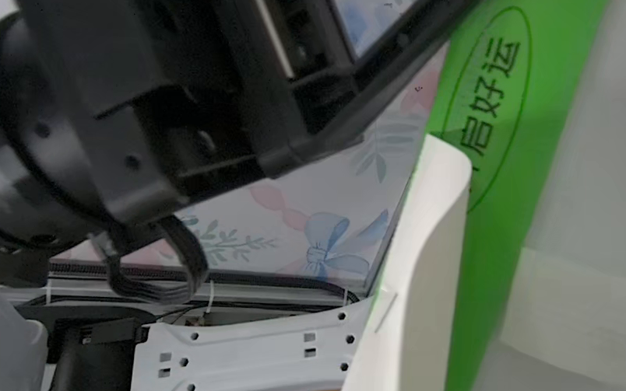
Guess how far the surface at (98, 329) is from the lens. 0.43m
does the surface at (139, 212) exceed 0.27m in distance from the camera no
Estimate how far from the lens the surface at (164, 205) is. 0.11m
